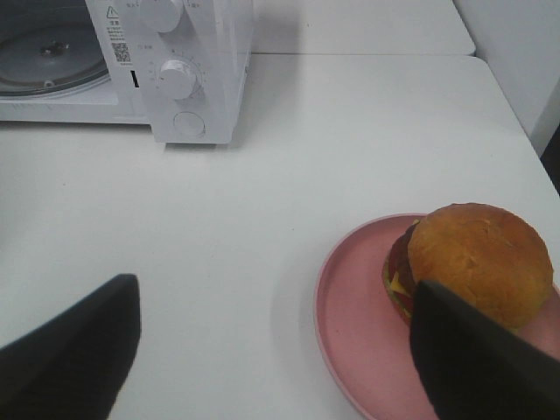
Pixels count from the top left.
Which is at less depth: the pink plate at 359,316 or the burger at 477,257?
burger
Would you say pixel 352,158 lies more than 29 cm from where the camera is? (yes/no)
Yes.
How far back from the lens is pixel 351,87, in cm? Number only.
61.8
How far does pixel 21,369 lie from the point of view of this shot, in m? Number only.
0.067
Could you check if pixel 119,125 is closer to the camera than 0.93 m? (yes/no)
Yes.
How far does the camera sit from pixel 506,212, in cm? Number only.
32.5
